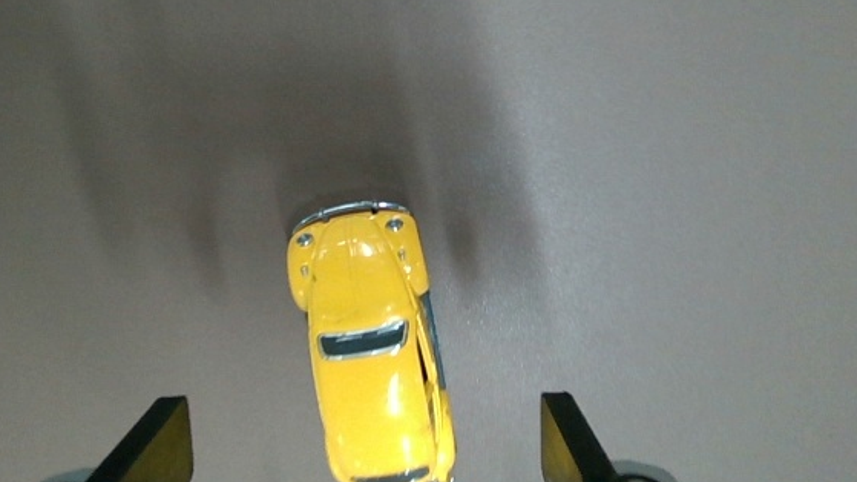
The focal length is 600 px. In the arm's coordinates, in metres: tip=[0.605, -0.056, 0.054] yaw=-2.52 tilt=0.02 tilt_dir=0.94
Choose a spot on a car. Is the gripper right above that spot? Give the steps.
Car: at (365, 356)
Going straight down, the gripper lands at: (371, 379)
Gap right in the image ≈ -0.002 m
Gap up in the image ≈ 0.008 m
Image right, in the arm's axes = (cos(yaw), sin(yaw)) = (cos(-2.52), sin(-2.52)) = (-0.813, -0.582)
Image up, in the arm's axes = (-sin(yaw), cos(yaw)) = (0.582, -0.813)
Move = gap right · image right + gap up · image up = -0.002 · (-0.813, -0.582) + 0.008 · (0.582, -0.813) = (0.006, -0.005) m
New position = tip + move = (0.605, -0.056) + (0.006, -0.005) = (0.611, -0.061) m
Length of the move = √(0.006² + (-0.005)²) = 0.008 m
Lined up (within 0.02 m)? 0.008 < 0.02, so yes
